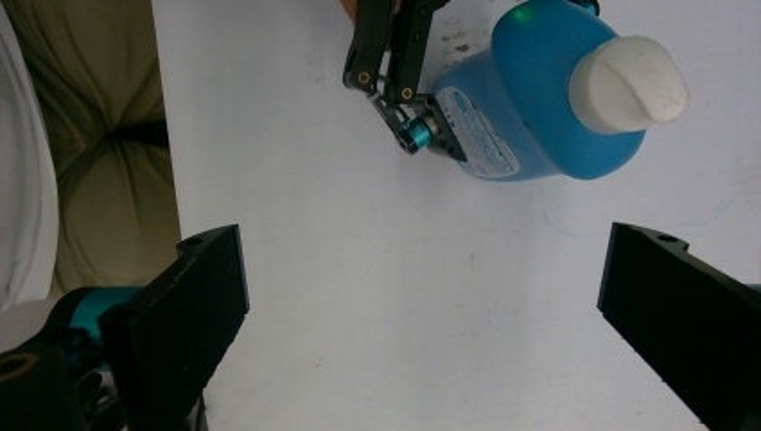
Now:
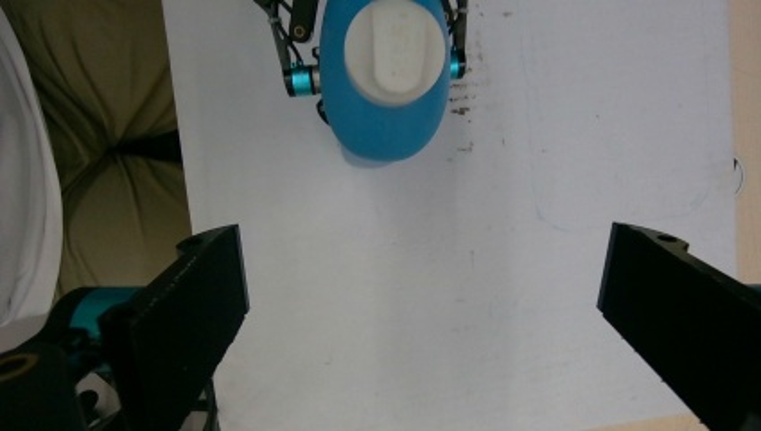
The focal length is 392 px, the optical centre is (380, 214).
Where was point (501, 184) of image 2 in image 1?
[506, 184]
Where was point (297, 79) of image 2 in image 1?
moved
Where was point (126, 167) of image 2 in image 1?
[123, 153]
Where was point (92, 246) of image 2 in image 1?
[88, 234]
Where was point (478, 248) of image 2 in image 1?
[478, 252]
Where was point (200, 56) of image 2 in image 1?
[189, 42]
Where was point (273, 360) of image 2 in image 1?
[263, 359]
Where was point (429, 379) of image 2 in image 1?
[423, 384]
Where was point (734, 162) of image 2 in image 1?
out of view
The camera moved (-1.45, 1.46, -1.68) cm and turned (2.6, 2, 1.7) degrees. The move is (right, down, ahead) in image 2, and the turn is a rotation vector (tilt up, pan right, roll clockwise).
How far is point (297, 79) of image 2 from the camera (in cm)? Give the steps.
Same point in image 1: it moved, so can't triangulate
Depth ≈ 18.8 cm
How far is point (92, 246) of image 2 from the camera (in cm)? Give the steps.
Same point in image 1: (88, 234)
Lens distortion: small
Corrected for the turn = (88, 234) rotated by (-2.6, -2, -1.7) degrees = (66, 262)
Parallax in x = 66 − 92 = -26 px
Pixels from centre = 66 − 380 = -314 px
Depth = (focal length × move right − pixels from centre × move ahead) / parallax = (392 × (-1.45) − (-314) × (-1.68)) / (-26) = (-568.4 − 527.52) / (-26) = -1095.92 / (-26) = 42.2 cm
